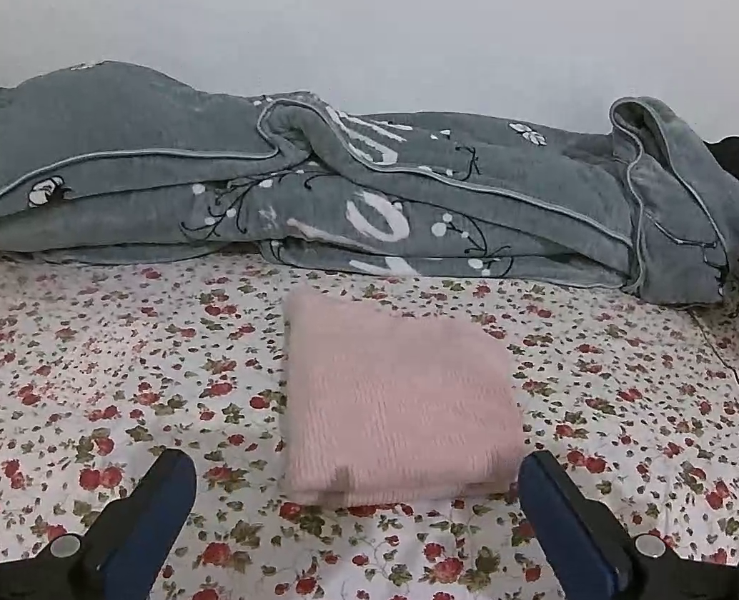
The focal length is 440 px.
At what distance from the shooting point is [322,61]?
80.3 centimetres

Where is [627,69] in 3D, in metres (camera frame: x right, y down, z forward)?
(0.612, -0.560, 0.808)

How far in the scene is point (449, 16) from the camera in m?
0.76

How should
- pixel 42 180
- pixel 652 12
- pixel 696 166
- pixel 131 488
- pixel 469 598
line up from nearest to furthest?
pixel 469 598, pixel 131 488, pixel 42 180, pixel 696 166, pixel 652 12

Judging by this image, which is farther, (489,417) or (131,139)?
(131,139)

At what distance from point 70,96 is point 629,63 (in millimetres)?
1151

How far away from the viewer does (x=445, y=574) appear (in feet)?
0.85

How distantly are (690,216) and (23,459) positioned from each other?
97.1 cm

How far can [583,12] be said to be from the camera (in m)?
0.75

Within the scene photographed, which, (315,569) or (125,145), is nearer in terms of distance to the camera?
(315,569)

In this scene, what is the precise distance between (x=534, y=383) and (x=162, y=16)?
0.96 m

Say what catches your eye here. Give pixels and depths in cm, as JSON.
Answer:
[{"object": "pink knitted garment", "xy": [397, 400], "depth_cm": 33.7}, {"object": "rumpled grey blanket", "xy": [293, 195], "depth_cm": 60.3}, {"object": "flowered bedsheet", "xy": [78, 396], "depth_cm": 36.9}]

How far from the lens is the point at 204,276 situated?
61.1 centimetres

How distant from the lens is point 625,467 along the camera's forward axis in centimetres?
33.6

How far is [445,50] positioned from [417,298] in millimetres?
564

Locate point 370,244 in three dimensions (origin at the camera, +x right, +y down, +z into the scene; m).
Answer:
(0.002, -0.080, 0.635)

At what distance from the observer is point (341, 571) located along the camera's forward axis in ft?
0.84

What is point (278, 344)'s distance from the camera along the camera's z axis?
48.5 cm
